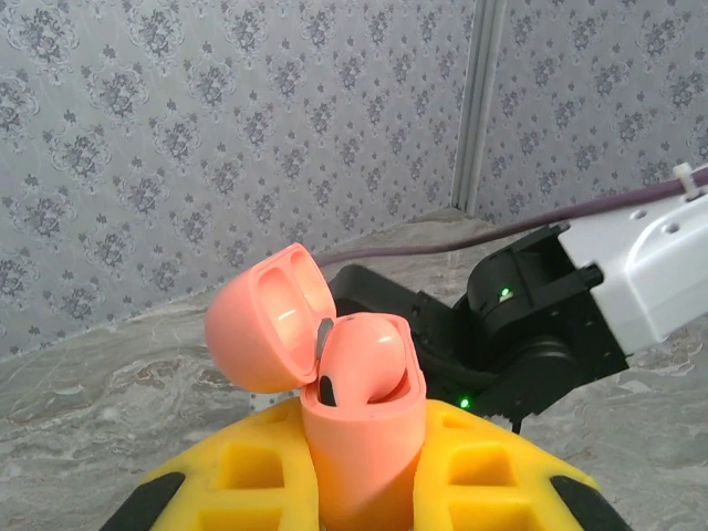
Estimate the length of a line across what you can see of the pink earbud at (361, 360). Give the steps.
True span ≈ 1.4 cm
Endpoints: (321, 360), (404, 360)
Apparent span = 404 − 321 = 83 px
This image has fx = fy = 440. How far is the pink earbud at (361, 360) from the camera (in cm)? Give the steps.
Depth = focal length × true span ÷ apparent span = 440 × 1.4 ÷ 83 = 7.4 cm
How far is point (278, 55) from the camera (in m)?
0.624
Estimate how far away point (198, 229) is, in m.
0.655
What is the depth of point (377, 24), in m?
0.705
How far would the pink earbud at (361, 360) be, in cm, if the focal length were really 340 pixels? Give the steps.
Depth = focal length × true span ÷ apparent span = 340 × 1.4 ÷ 83 = 5.7 cm
